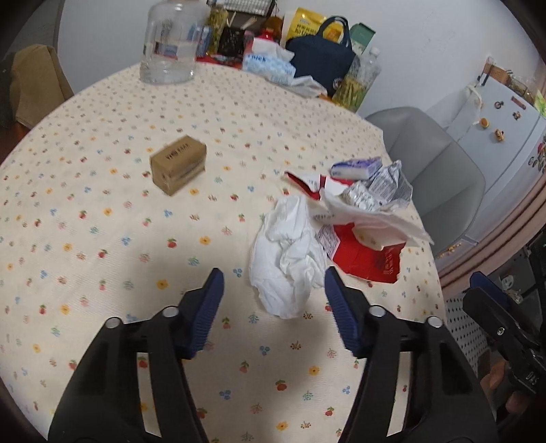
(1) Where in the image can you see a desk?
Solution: column 102, row 245
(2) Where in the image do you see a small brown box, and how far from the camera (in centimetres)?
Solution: column 178, row 165, 15cm
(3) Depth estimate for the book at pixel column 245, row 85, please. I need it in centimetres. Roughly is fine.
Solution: not found
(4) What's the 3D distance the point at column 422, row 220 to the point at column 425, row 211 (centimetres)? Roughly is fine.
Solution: about 3cm
